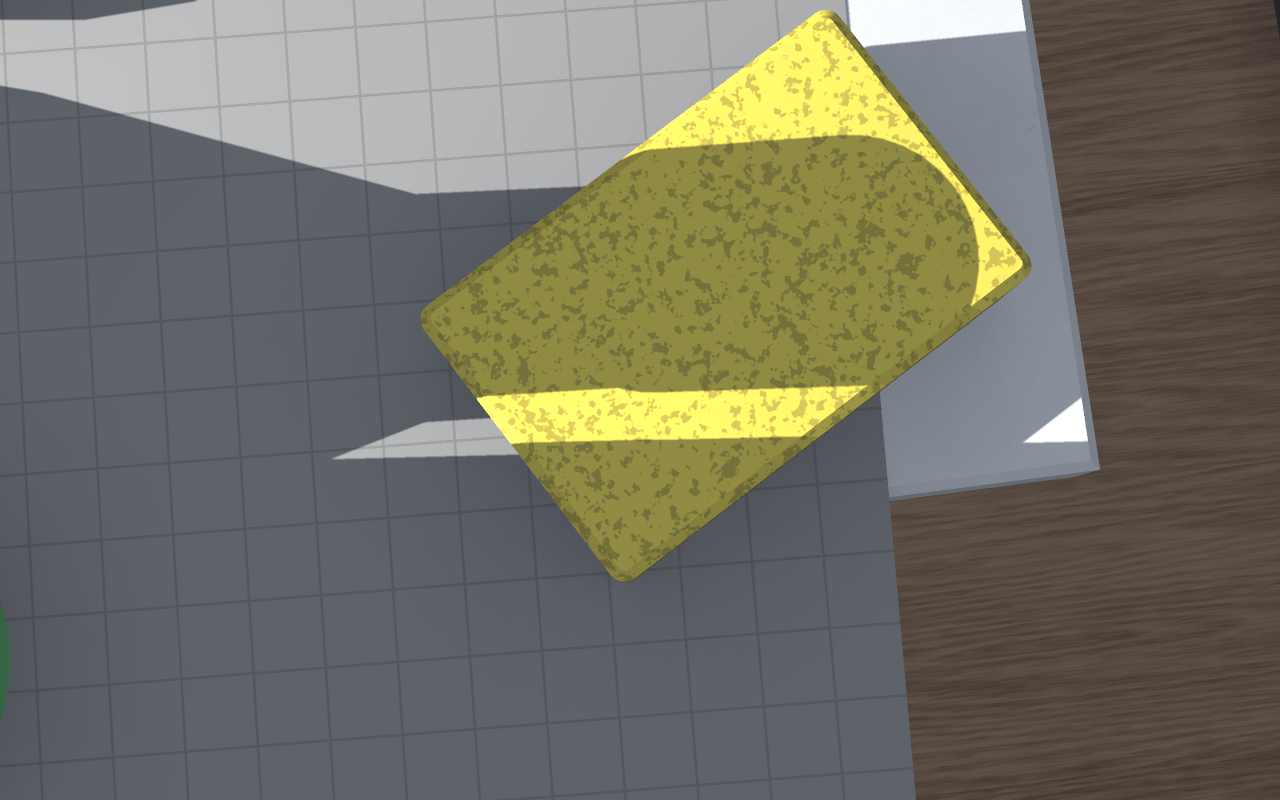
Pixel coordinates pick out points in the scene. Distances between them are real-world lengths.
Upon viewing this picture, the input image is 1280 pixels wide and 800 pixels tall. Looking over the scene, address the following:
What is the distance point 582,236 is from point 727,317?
31mm

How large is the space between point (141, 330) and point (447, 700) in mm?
95

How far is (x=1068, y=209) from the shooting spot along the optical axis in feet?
3.565

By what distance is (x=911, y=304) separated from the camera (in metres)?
0.385

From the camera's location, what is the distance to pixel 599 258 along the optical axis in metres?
0.386

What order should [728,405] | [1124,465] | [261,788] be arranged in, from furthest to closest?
[1124,465] > [261,788] > [728,405]

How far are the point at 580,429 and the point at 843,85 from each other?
80 mm

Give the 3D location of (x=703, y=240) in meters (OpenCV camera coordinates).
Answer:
(0.012, -0.029, 0.386)

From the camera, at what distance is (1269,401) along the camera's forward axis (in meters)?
1.078

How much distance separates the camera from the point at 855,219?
38.7cm

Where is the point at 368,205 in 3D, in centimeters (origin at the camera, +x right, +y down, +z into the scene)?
(-5.4, -3.9, 41.9)

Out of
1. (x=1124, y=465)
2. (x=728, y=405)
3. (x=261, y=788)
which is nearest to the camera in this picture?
(x=728, y=405)

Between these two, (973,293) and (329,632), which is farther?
(329,632)

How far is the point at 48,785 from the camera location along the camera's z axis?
1.339ft

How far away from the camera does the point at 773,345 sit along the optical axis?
0.385 meters

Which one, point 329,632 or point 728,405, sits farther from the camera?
point 329,632

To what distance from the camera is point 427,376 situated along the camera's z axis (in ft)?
1.364

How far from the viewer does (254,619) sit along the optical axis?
411 mm

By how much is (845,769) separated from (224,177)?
0.169m

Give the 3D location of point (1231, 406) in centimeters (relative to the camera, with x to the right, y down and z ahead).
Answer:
(30.3, 0.3, 107.7)

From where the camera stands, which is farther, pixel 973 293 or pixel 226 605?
pixel 226 605

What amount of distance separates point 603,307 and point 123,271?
10.2 centimetres

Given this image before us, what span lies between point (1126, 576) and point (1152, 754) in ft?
0.296
